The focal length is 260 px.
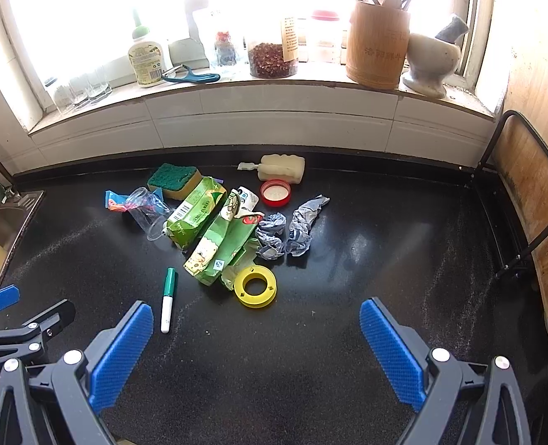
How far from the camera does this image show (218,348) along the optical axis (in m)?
0.299

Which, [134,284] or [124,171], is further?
[124,171]

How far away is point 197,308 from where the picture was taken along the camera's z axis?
332 mm

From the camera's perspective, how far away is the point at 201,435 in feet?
0.742

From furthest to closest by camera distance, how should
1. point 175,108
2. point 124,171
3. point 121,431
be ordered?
point 124,171 → point 175,108 → point 121,431

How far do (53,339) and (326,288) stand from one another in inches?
18.95

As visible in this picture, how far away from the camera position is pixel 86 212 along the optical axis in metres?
0.457

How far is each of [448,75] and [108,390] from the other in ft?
1.697

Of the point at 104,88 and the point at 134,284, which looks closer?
the point at 134,284

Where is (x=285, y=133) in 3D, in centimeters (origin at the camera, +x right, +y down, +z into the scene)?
(2.2, -16.1, 44.3)

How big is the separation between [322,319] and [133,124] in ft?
1.641

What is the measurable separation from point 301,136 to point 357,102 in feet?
0.398

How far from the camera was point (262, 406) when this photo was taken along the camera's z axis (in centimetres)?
25.2

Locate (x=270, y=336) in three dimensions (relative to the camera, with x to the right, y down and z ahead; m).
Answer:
(-0.003, 0.147, 0.306)

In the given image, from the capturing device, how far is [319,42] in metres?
0.350

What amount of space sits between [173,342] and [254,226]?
201 millimetres

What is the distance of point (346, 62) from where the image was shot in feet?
1.136

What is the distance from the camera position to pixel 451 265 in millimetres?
345

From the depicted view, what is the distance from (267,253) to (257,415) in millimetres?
221

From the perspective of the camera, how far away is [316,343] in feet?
0.979

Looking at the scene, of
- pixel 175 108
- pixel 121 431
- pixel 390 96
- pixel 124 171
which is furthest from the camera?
pixel 124 171

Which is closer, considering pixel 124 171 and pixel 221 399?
pixel 221 399

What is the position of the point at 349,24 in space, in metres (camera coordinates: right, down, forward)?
(0.123, -0.307, 0.294)
